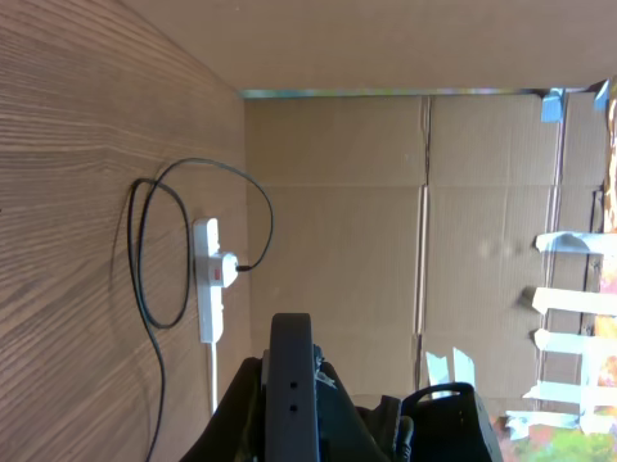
(1) How far into the scene is the spot at (307, 143), counting from the camera, in centimetres? A rough figure will do.
Solution: 102 cm
(2) Now find how far the spot at (411, 141) is from the spot at (73, 392). (Unit: centimetres) A rough figure will do.
Solution: 87 cm
(3) quick check: the spot at (91, 109) or the spot at (226, 279) closer to cam?
Solution: the spot at (91, 109)
(4) Give me the direct distance from the spot at (91, 109) to the spot at (226, 279). (Unit: centimetres) A rough figure will do.
Solution: 35 cm
(5) How far off is the spot at (406, 58) from the spot at (612, 379), in centimetres? A rough figure will do.
Solution: 97 cm
(6) Is the distance from the camera to the spot at (406, 58) greater than the distance to the spot at (411, 141)? (yes/no)
Solution: no
